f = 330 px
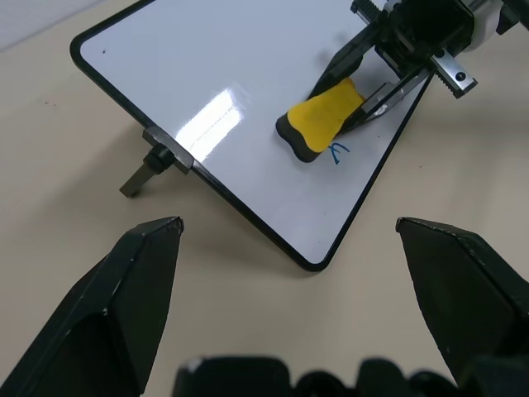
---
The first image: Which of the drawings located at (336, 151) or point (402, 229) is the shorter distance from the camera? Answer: point (402, 229)
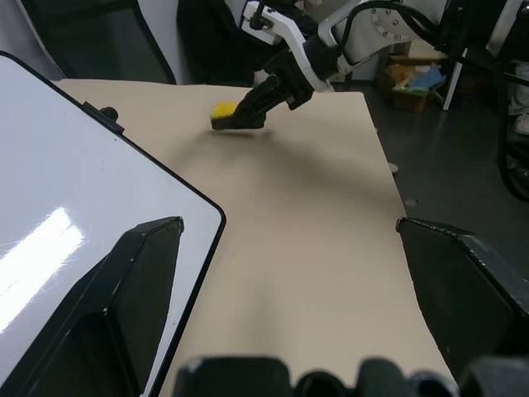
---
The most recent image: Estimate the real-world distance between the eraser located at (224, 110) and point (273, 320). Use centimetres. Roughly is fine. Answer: about 30cm
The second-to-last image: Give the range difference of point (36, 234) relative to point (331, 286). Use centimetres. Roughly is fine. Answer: about 5cm
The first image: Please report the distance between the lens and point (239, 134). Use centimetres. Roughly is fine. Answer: about 21cm
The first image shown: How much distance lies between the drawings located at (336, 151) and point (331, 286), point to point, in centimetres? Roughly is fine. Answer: about 10cm
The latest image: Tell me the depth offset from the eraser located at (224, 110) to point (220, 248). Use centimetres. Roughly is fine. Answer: about -18cm
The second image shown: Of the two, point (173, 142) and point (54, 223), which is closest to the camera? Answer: point (54, 223)
